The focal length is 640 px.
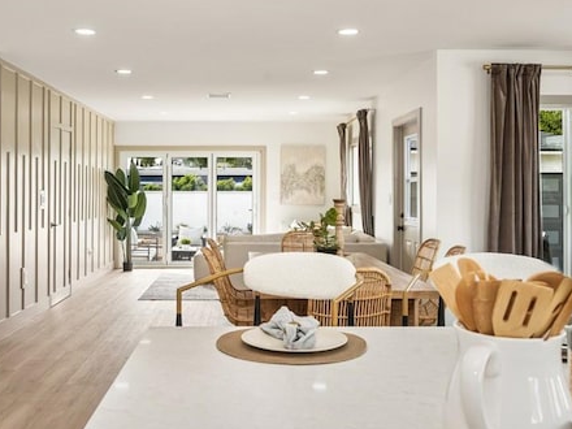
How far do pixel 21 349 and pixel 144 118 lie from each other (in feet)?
19.8

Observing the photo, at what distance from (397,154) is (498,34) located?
2401mm

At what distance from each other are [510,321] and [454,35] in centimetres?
451

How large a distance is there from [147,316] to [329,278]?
5.05 m

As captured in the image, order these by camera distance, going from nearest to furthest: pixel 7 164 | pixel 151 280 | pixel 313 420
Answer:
1. pixel 313 420
2. pixel 7 164
3. pixel 151 280

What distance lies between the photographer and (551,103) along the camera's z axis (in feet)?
18.6

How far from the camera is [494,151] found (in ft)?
17.7

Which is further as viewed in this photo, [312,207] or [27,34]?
[312,207]

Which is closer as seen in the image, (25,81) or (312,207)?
(25,81)

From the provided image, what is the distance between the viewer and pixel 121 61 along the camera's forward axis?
5.85 meters

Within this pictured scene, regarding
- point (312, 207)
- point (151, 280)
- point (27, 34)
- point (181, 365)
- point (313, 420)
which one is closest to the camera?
point (313, 420)

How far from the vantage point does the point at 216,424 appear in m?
1.01

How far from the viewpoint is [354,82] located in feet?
23.0

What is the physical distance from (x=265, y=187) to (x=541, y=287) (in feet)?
34.1

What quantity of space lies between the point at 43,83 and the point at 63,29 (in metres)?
2.45

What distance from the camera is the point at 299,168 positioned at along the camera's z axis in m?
11.2

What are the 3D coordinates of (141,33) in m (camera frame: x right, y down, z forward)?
(-1.10, -1.38, 4.75)

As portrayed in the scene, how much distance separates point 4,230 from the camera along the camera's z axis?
18.4 ft

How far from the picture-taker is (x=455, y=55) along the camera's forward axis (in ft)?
18.0

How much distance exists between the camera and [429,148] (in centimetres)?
581

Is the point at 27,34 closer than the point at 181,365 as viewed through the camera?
No

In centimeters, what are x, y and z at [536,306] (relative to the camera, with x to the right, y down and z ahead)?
(32, 12, 83)

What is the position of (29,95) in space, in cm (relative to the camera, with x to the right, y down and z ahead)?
(-264, -122, 638)
